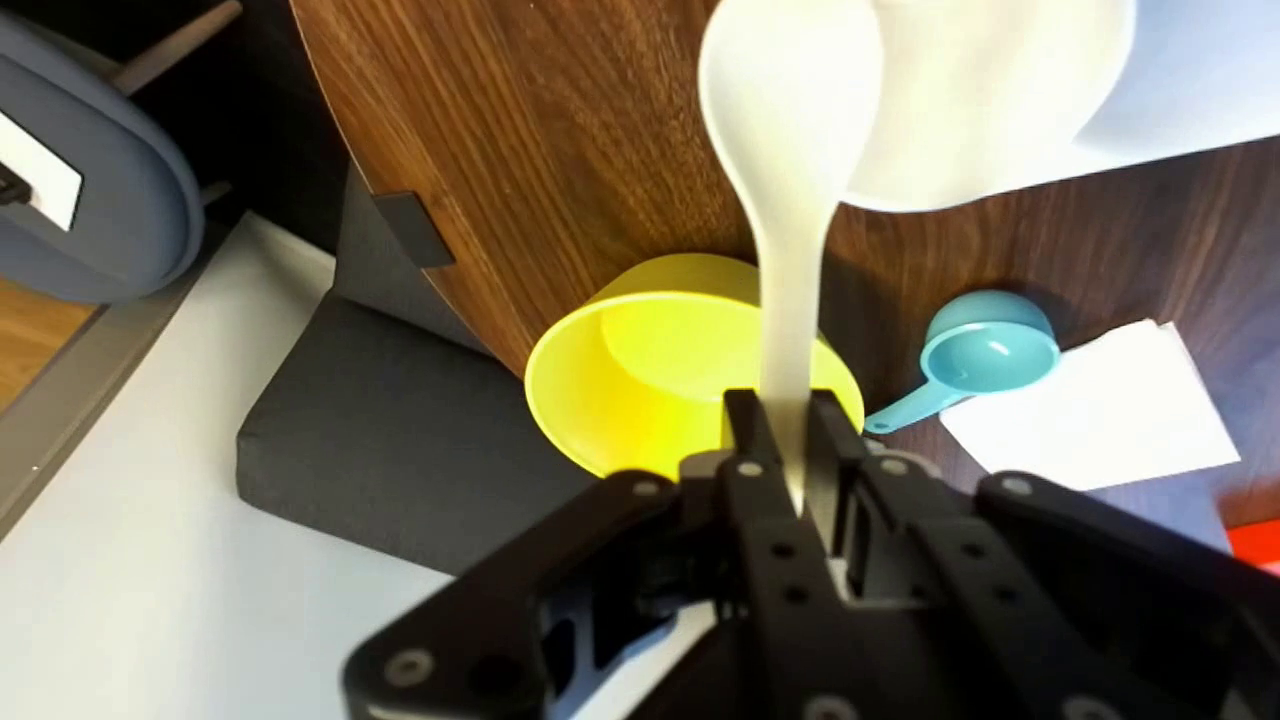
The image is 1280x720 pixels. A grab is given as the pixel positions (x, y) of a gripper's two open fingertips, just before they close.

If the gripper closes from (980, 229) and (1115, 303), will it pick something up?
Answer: No

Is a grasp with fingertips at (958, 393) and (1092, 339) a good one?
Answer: No

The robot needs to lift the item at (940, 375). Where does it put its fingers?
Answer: [[897, 336], [1071, 305]]

